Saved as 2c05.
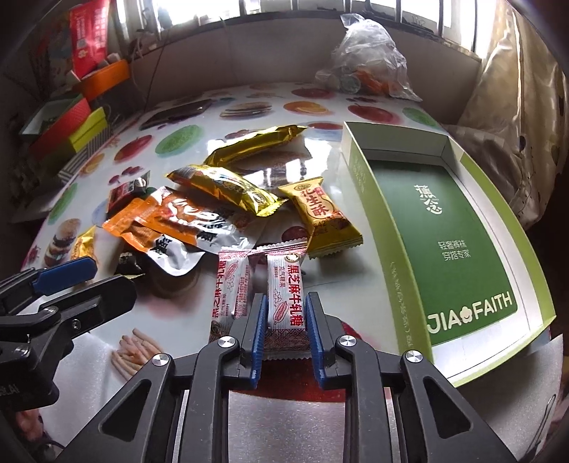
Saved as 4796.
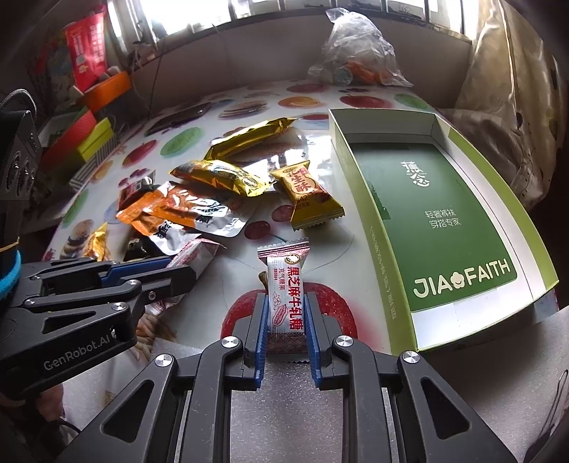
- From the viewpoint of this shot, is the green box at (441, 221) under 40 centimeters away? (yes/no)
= yes
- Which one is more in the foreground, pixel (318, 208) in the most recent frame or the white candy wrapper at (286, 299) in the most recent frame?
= white candy wrapper at (286, 299) in the most recent frame
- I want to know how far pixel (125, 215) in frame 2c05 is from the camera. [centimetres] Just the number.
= 17.5
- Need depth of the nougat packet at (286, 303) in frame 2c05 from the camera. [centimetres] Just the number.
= 11.3
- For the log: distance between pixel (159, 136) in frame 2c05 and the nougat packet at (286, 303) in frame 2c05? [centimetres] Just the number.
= 37.5
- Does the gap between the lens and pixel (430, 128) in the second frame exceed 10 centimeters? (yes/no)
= yes
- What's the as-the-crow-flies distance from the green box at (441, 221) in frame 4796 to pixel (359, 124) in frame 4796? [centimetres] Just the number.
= 15.1
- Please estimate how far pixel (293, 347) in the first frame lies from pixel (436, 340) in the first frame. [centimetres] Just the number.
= 9.3
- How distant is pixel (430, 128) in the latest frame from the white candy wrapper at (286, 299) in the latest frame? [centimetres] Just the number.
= 27.4
